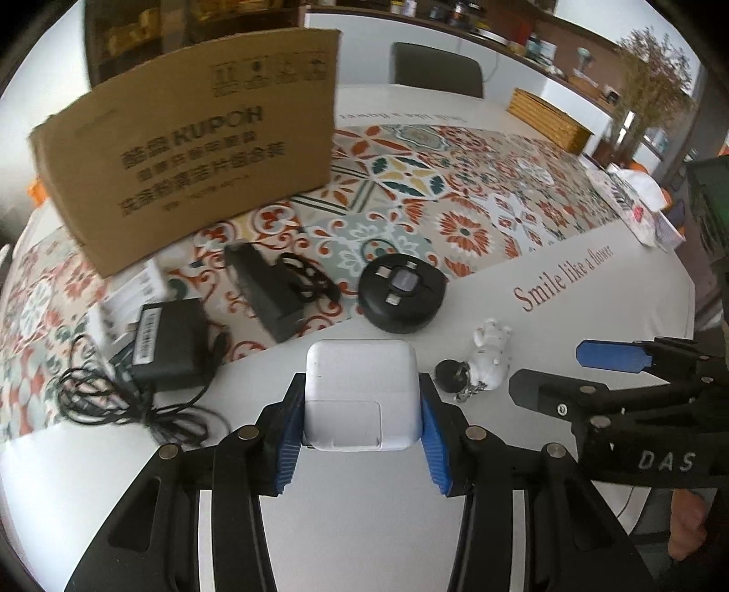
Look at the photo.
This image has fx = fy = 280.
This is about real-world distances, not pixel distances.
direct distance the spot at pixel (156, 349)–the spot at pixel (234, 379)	5.0 cm
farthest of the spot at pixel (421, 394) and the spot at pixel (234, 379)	The spot at pixel (234, 379)
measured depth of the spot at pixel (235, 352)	15.8 cm
